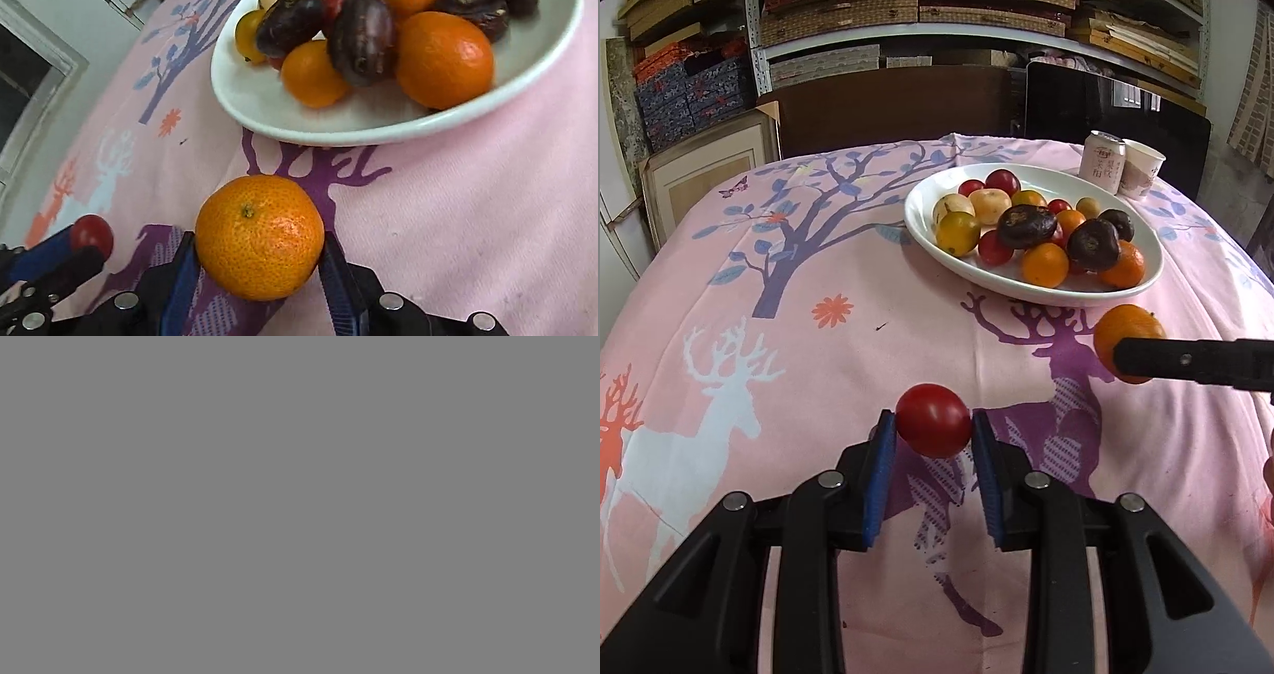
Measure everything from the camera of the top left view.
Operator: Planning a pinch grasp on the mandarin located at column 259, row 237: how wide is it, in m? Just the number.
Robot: 0.045
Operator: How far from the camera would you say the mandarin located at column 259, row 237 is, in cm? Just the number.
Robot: 10.4
